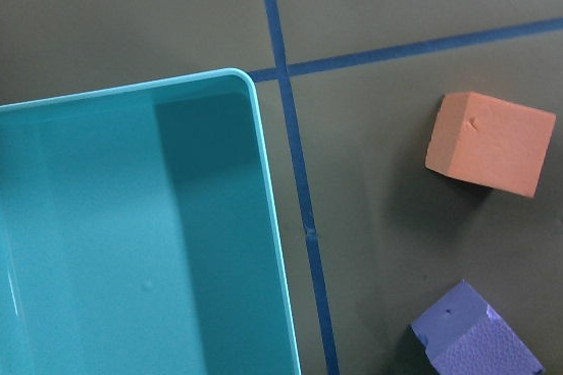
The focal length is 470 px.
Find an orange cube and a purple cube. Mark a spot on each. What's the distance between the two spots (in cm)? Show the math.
Orange cube: at (488, 143), depth ≈ 33.5 cm
Purple cube: at (473, 334), depth ≈ 34.4 cm
Offset across the image ≈ 14.0 cm
Depth offset = 34.4 - 33.5 = 0.9 cm
Total distance = sqrt(offset across the image^2 + depth offset^2) = sqrt(14.0^2 + 0.9^2) = 14.0 cm
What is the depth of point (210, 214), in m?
0.398
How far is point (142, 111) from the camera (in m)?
0.393
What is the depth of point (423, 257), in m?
0.399
